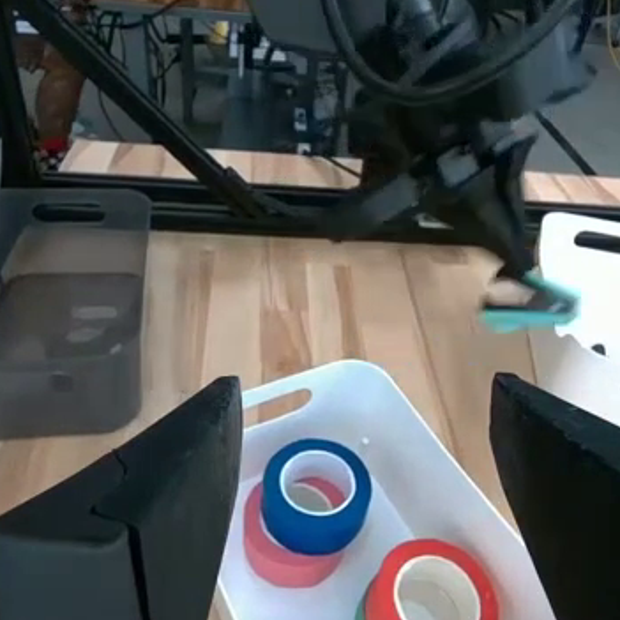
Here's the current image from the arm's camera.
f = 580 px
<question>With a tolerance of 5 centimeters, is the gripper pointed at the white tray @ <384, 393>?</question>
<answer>No.</answer>
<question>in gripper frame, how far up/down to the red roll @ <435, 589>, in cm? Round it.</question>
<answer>17 centimeters down.</answer>
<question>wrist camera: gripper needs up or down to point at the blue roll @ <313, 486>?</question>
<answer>Down.</answer>
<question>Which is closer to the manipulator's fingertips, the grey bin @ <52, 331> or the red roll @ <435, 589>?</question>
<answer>The red roll.</answer>
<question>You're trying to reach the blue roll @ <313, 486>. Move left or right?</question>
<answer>Left.</answer>
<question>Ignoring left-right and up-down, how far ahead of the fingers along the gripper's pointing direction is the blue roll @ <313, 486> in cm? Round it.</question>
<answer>18 centimeters.</answer>
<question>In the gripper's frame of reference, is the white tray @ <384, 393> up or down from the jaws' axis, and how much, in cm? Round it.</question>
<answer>11 centimeters down.</answer>
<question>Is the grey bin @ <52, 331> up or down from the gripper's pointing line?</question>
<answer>Down.</answer>
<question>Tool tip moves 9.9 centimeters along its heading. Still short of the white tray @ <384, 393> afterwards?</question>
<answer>Yes.</answer>
